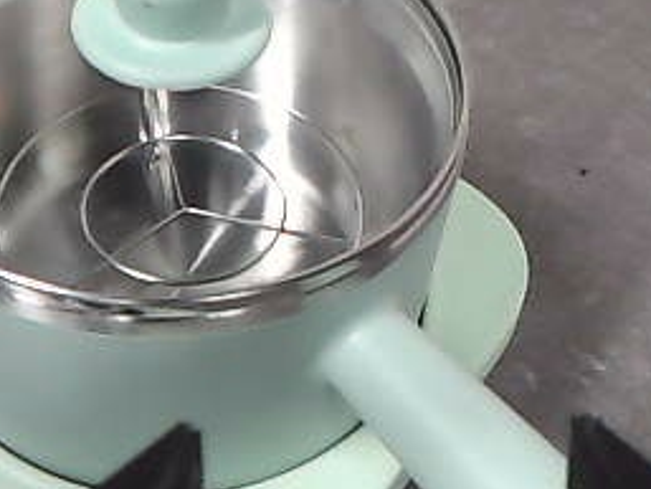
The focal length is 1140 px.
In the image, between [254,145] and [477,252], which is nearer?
[254,145]

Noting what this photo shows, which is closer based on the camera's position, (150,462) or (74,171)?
(150,462)

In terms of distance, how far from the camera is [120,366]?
10.66 inches

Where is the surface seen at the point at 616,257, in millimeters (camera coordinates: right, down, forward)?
(118, 5, 458)

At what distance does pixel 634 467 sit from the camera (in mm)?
107

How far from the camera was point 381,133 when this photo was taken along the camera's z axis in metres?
0.325

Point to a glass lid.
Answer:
(160, 102)

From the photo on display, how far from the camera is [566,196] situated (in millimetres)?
477

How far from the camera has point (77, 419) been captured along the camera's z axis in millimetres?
294

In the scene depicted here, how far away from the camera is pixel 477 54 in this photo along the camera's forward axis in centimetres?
53.0

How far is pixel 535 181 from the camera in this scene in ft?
1.578

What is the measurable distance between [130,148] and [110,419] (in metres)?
0.088

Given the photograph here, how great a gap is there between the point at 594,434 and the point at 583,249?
1.157ft

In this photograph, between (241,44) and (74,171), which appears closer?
(241,44)

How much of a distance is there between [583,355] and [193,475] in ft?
1.072

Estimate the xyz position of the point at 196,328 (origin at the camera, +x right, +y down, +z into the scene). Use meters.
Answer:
(-0.029, 0.019, 0.260)

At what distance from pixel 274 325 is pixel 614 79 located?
31.4cm

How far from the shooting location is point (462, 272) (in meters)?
0.380
